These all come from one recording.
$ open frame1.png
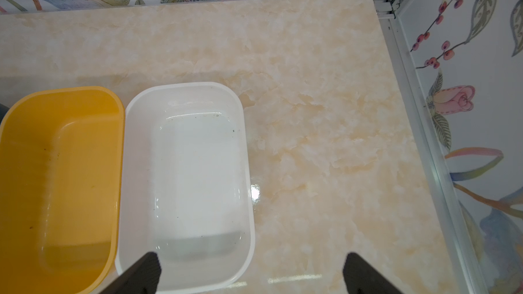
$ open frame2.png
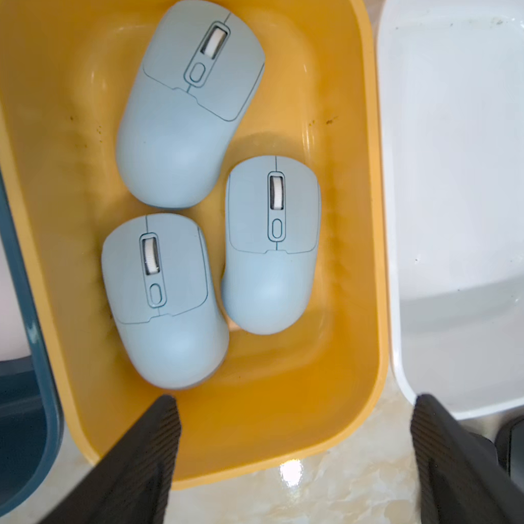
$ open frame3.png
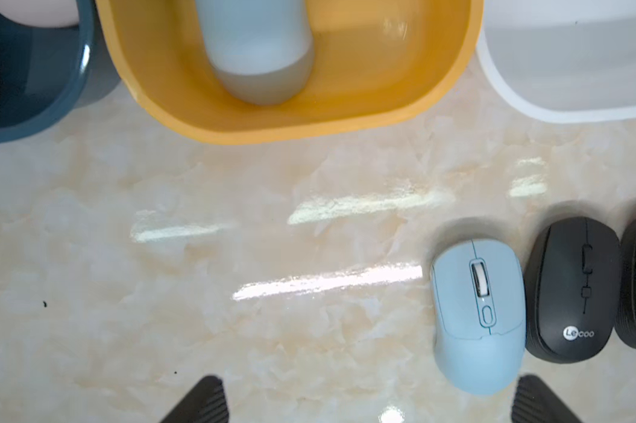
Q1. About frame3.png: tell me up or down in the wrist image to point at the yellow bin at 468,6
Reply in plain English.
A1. The gripper should go up.

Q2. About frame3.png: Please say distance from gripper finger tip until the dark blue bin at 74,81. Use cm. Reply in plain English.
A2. approx 17.2 cm

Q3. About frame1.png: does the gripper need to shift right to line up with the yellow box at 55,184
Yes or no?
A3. No

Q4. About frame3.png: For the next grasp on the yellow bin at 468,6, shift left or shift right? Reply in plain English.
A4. Right!

